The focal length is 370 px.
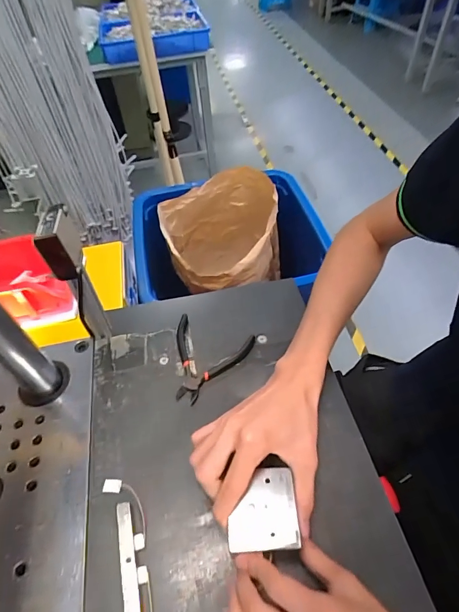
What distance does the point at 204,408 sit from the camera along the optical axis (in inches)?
17.49

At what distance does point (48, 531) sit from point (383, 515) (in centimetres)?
33.5

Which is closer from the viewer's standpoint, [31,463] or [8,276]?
[31,463]

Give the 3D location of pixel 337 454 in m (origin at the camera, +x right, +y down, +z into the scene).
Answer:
(0.119, 0.164, 0.411)

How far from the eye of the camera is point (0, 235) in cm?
159.6

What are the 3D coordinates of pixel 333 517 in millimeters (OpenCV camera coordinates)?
(107, 218, 383)

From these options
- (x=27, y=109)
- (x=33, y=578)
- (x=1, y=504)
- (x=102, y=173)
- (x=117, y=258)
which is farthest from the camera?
(x=102, y=173)

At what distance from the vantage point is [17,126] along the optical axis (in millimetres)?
1083

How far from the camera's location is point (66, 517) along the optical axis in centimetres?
37.5

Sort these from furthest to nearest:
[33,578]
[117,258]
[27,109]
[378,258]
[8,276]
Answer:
[27,109] > [117,258] > [8,276] > [378,258] > [33,578]

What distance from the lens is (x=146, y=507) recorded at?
375 millimetres

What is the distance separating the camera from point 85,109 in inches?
44.43

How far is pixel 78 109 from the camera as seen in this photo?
1.112 meters

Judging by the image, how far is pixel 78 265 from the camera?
0.348m

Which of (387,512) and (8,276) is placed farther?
(8,276)

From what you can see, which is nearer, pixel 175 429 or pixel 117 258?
pixel 175 429

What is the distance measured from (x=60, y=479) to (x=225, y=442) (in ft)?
0.657

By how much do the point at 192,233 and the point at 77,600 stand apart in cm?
92.6

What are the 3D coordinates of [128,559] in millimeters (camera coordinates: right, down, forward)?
(-91, 230, 338)

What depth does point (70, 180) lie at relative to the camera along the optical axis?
4.311ft

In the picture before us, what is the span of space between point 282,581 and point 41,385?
1.104 ft

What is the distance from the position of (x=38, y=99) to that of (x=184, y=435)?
1.057 meters

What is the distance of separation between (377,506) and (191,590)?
19.8cm
